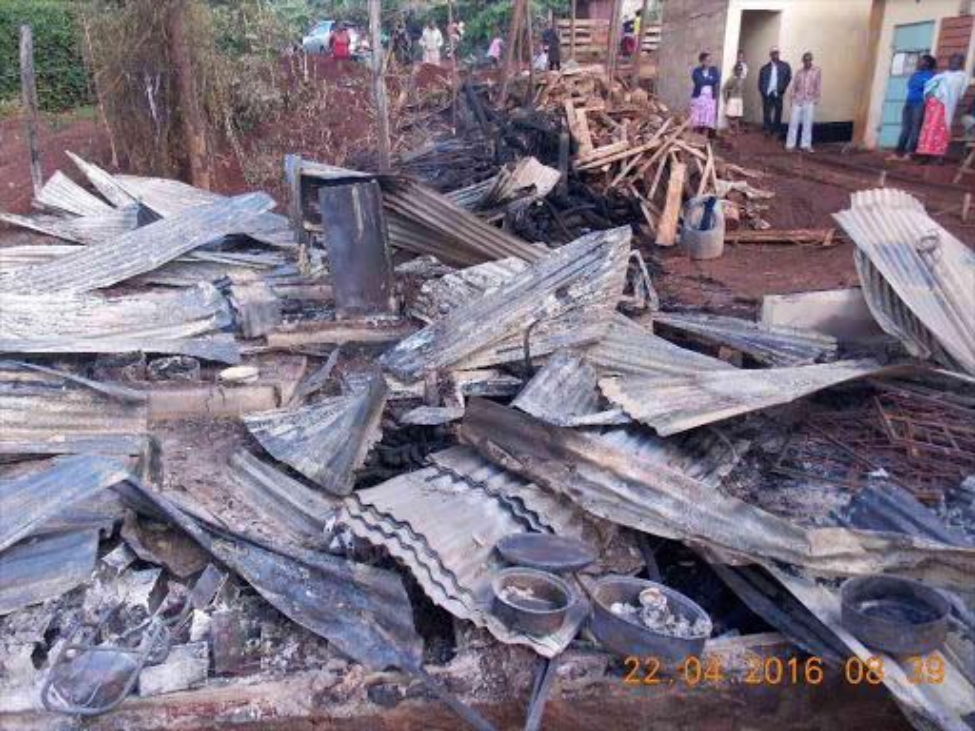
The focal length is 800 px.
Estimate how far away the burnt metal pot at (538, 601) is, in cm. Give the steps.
Opposite edges: (491, 600), (576, 600)
Actual size ≈ 32.5 cm
Size in the image = 576 - 491 = 85 px
Distance = focal length × actual size / size in the image = 800 × 32.5 / 85 = 305.9 cm
